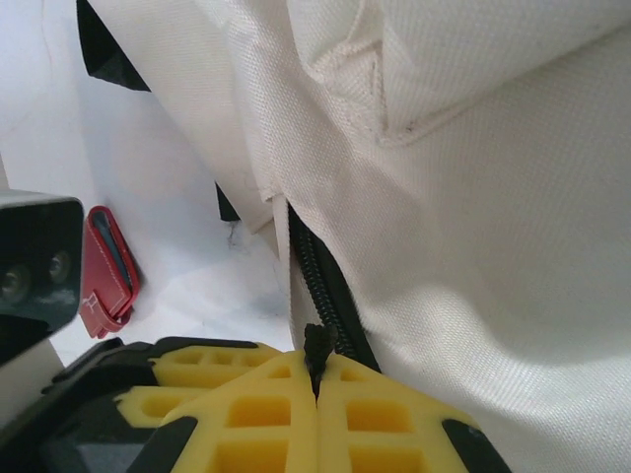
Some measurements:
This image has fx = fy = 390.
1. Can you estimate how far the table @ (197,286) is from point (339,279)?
The distance separating point (339,279) and the table @ (197,286) is roughly 5 inches.
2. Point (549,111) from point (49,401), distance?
Between point (549,111) and point (49,401), the distance is 6 inches.
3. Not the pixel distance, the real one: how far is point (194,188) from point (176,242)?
The distance from point (194,188) to point (176,242) is 2 inches.
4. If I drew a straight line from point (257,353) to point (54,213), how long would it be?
The actual distance between point (257,353) and point (54,213) is close to 3 inches.
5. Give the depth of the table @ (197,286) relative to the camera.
From the lens, the table @ (197,286) is about 10 inches away.
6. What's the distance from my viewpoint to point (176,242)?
The distance from the camera to point (176,242) is 10 inches.
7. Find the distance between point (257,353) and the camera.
In this image, the depth of point (257,353) is roughly 6 inches.
